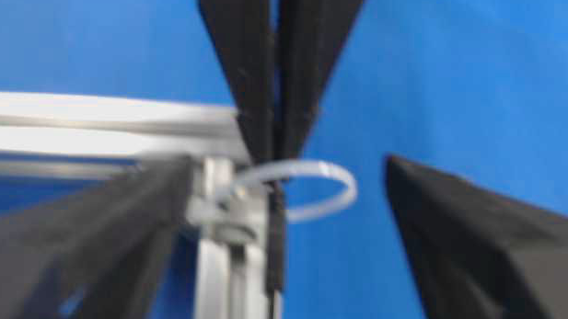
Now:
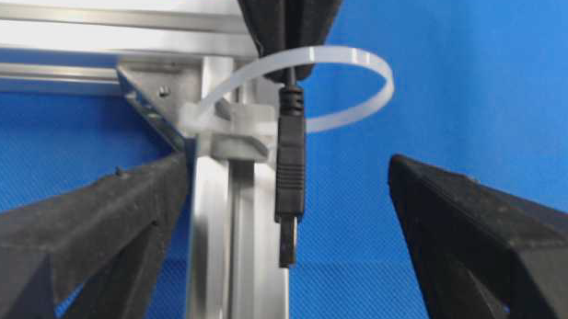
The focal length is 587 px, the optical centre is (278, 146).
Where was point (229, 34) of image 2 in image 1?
[229, 139]
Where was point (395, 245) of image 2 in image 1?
[362, 311]
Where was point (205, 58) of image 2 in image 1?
[207, 158]
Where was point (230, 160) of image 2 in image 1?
[228, 243]
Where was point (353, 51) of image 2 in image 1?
[324, 164]
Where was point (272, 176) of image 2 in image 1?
[261, 256]
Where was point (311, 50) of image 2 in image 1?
[292, 164]
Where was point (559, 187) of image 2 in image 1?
hidden
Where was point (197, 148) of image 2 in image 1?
[201, 233]
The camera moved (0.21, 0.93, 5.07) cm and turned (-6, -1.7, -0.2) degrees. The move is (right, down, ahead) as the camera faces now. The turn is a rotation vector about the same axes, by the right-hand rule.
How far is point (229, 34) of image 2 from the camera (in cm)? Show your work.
In image 1: (229, 139)
Lens distortion: small
Without the rotation = (229, 139) rotated by (6, 1.7, 0.2) degrees = (246, 77)
Disparity in y = 77 − 34 = 43 px
Pixels from centre = 77 − 146 = -69 px
Depth = (focal length × move down − pixels from centre × move ahead) / disparity = (587 × 0.93 − (-69) × 5.07) / 43 = (545.91 − (-349.83)) / 43 = 895.74 / 43 = 20.8 cm
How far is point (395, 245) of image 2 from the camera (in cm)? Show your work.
In image 1: (362, 311)
Lens distortion: small
Without the rotation = (362, 311) rotated by (6, 1.7, 0.2) degrees = (377, 247)
Disparity in x = 377 − 395 = -18 px
Pixels from centre = 377 − 278 = 99 px
Depth = (focal length × move right − pixels from centre × move ahead) / disparity = (587 × 0.21 − 99 × 5.07) / (-18) = (123.27 − 501.93) / (-18) = -378.66 / (-18) = 21.0 cm
